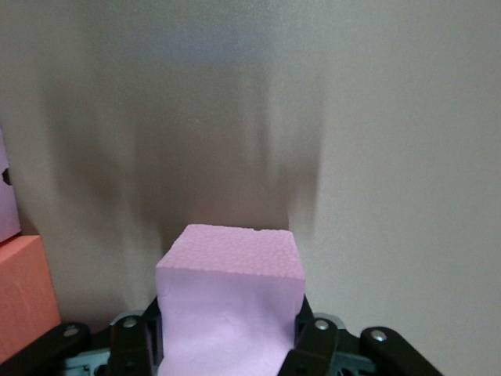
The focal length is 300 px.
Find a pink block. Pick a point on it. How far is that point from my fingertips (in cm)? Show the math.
Where the fingertips would meet: at (233, 306), depth ≈ 16.4 cm
Pink block: at (230, 282), depth ≈ 12.2 cm
Ahead = object depth - fingertip depth = 12.2 - 16.4 = -4.2 cm
Right of the fingertips ≈ 0.1 cm
Down from the fingertips ≈ -2.6 cm
Straight-line distance = √(ahead² + right² + down²) = √((-4.2)² + 0.1² + (-2.6)²) = 4.9 cm
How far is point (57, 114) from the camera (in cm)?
15.5
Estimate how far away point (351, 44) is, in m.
0.155
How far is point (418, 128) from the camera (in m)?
0.169
